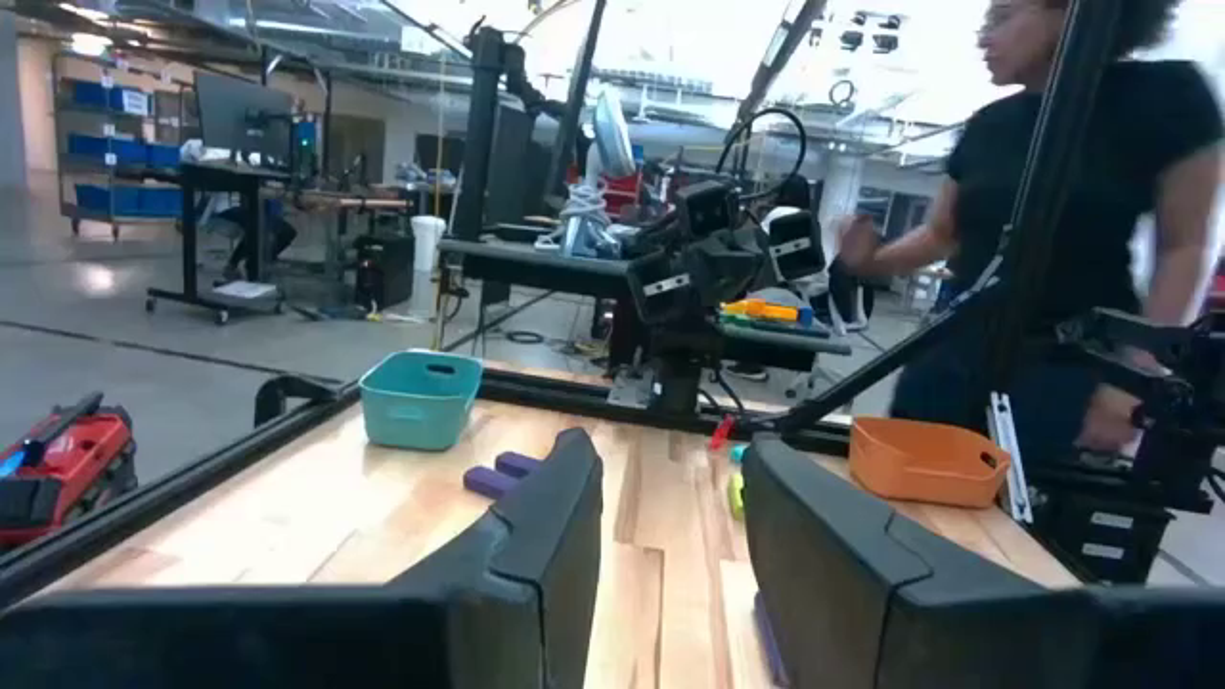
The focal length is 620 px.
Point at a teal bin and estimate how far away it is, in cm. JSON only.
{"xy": [431, 418], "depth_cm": 61.1}
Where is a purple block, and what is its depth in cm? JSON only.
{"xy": [512, 462], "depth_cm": 58.1}
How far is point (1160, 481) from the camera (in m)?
0.743
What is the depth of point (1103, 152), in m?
0.829
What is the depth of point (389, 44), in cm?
451.1
